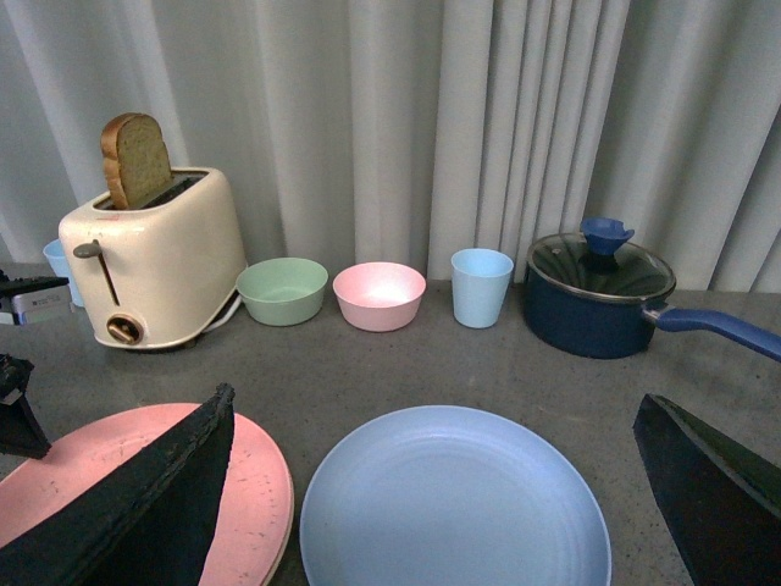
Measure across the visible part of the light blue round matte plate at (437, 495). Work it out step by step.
Actual size ≈ 22.2 cm
Edge pixels: (305, 495), (592, 495)
Apparent size = 592 - 305 = 287 px
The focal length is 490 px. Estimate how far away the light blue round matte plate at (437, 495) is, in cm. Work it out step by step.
Distance = focal length × actual size / apparent size = 490 × 22.2 / 287 = 37.9 cm
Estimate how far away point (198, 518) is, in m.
0.085
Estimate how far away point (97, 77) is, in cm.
63.3
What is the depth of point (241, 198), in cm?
71.1
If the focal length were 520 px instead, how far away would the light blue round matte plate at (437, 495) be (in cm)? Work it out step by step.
Distance = focal length × actual size / apparent size = 520 × 22.2 / 287 = 40.2 cm
